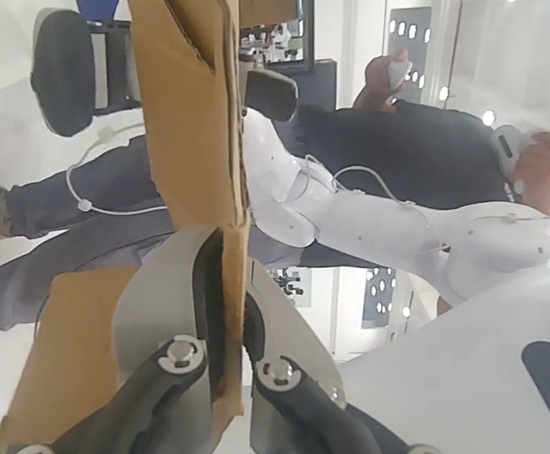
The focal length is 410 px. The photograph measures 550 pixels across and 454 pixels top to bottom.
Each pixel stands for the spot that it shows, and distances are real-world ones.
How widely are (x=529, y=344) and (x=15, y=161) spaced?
154.3cm

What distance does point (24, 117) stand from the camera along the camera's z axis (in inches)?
56.05

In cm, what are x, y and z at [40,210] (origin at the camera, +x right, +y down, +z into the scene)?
(-65.1, -4.8, 107.4)

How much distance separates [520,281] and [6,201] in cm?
126.0

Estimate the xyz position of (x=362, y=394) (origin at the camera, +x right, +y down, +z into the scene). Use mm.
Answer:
(79, 148, 355)

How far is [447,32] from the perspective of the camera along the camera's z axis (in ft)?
18.33

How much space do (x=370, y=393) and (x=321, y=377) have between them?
0.29m

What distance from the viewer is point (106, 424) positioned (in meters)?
0.07

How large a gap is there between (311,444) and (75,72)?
0.669 ft

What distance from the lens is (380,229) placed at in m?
0.59

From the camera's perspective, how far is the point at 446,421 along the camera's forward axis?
0.980 feet

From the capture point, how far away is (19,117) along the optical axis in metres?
1.39

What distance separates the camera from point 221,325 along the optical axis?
110 millimetres

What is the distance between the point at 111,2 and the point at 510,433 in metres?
0.72

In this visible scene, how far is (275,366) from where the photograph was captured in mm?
88

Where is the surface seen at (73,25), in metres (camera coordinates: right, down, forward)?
(-0.099, -0.099, 0.197)

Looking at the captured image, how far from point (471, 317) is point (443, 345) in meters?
0.04

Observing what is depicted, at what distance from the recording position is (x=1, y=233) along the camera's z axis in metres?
1.16
